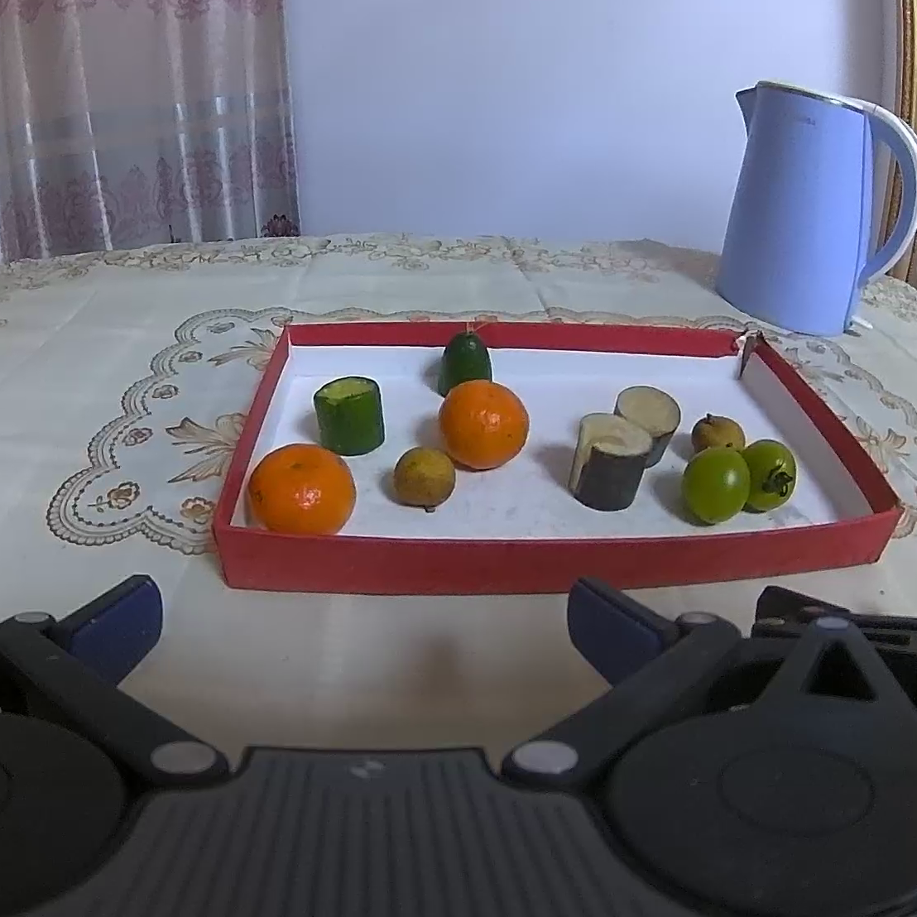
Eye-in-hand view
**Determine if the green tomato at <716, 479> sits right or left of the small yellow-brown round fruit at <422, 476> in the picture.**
right

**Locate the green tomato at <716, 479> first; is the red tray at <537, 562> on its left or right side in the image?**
left

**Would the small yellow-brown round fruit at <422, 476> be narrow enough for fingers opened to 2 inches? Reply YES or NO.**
YES

